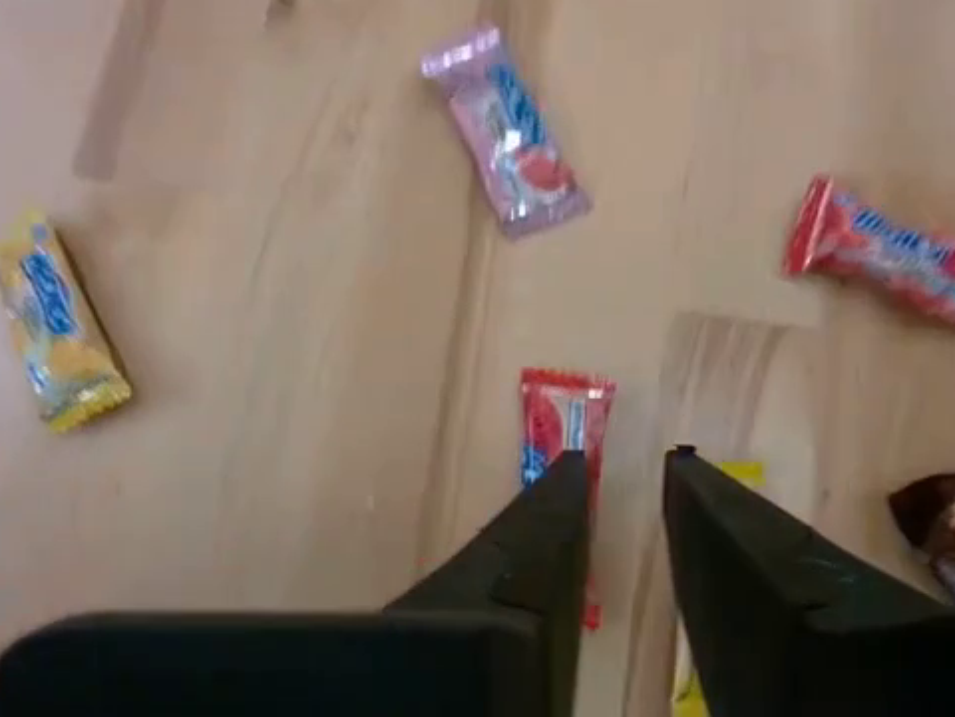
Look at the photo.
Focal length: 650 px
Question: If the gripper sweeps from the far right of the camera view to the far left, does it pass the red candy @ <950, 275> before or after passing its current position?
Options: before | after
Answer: before

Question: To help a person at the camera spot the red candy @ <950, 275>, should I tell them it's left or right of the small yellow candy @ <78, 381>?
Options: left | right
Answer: right

